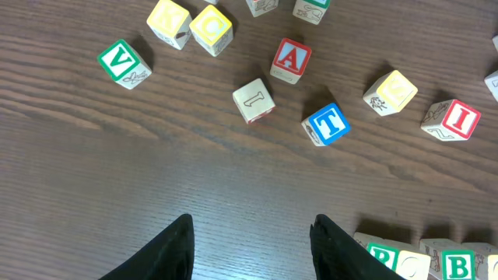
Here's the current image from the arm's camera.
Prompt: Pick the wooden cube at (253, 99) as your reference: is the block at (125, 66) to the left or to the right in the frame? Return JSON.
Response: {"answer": "left"}

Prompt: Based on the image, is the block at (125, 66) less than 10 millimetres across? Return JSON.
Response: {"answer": false}

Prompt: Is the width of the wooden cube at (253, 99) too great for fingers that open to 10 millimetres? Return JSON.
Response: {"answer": true}

